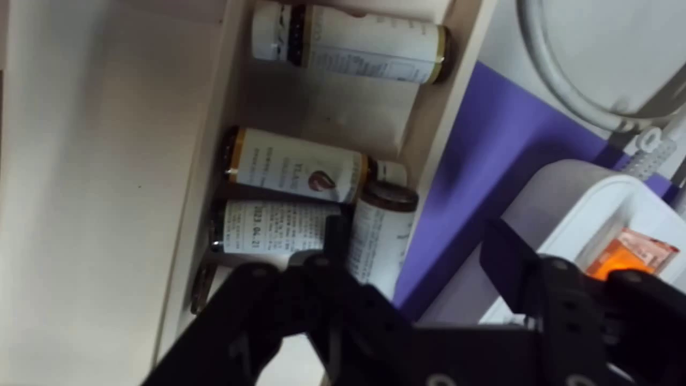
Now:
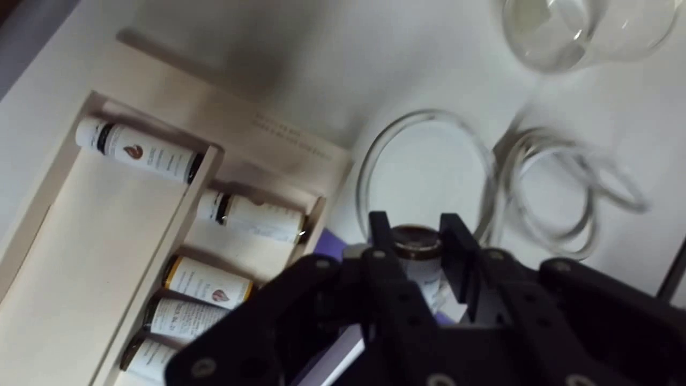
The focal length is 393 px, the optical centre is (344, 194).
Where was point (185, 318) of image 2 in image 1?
[271, 227]
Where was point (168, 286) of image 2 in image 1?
[235, 178]
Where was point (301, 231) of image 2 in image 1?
[442, 57]
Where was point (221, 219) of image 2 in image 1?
[295, 54]
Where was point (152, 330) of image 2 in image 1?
[226, 250]
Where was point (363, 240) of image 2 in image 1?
[529, 66]
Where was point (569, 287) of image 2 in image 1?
on the gripper
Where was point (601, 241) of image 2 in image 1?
out of view
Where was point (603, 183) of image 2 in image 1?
out of view
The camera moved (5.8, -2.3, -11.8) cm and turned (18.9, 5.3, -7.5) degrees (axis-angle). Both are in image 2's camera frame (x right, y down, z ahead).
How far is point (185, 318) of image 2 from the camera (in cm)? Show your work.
In image 1: (271, 227)
Lens distortion: small
Without the rotation = (271, 227) rotated by (-18.9, -5.3, 7.5) degrees = (211, 355)
Parallax in y = 355 - 318 = 37 px
Pixels from centre = 355 - 194 = 161 px
Depth = (focal length * move down - pixels from centre * move ahead) / parallax = (393 * (-2.3) - 161 * (-11.8)) / 37 = (-903.9 - (-1899.8)) / 37 = 995.9 / 37 = 26.9 cm
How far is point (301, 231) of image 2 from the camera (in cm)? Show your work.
In image 1: (442, 57)
Lens distortion: small
Without the rotation = (442, 57) rotated by (-18.9, -5.3, 7.5) degrees = (408, 203)
Parallax in x = 408 - 301 = 107 px
Pixels from centre = 408 - 344 = 64 px
Depth = (focal length * move right - pixels from centre * move ahead) / parallax = (393 * 5.8 - 64 * (-11.8)) / 107 = (2279.4 - (-755.2)) / 107 = 3034.6 / 107 = 28.4 cm
